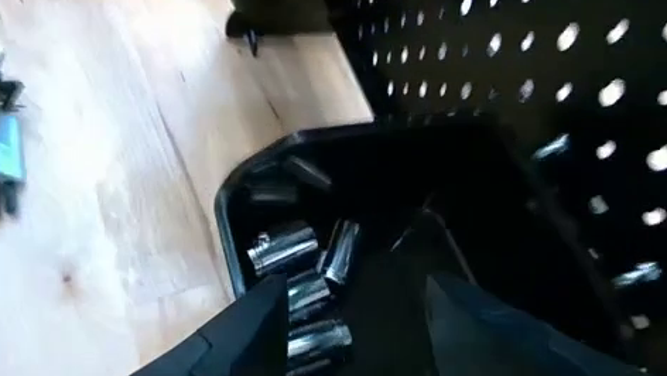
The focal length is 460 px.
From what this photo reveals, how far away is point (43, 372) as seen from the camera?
0.18m

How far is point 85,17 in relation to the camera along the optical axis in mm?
293

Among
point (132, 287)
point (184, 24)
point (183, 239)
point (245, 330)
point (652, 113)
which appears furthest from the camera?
point (184, 24)

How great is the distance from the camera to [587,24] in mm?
160

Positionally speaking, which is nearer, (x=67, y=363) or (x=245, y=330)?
(x=245, y=330)

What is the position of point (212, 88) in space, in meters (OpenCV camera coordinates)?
(-0.077, -0.063, 0.290)

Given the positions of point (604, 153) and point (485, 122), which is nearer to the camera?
point (604, 153)

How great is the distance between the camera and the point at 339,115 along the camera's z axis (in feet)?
1.00

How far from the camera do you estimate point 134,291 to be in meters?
0.21

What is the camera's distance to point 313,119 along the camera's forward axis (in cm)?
29.8

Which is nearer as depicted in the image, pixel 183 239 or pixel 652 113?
pixel 652 113

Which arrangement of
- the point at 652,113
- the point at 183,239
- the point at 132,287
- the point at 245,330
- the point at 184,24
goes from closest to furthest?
the point at 245,330
the point at 652,113
the point at 132,287
the point at 183,239
the point at 184,24

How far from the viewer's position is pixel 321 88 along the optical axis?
1.037 feet

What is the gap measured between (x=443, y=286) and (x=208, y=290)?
0.15 metres

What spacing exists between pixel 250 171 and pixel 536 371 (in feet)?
0.39

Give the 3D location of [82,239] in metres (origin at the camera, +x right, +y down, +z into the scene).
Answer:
(-0.122, 0.025, 0.215)

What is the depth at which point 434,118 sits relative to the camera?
192 millimetres

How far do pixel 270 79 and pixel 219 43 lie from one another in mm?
45

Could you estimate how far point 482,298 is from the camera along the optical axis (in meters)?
0.09

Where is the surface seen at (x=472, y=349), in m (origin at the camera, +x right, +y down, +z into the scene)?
(0.025, 0.029, 0.080)

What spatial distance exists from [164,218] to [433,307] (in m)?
0.17

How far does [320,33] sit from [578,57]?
0.22 meters

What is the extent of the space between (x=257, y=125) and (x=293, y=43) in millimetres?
84
